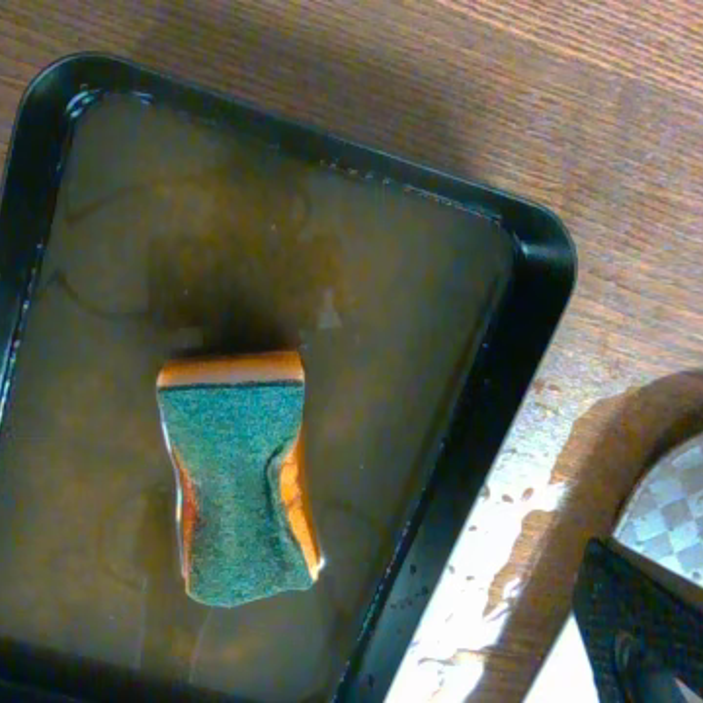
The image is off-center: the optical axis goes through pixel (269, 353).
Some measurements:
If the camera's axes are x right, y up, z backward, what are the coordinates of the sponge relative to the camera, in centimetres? -1.1, -4.3, -23.7
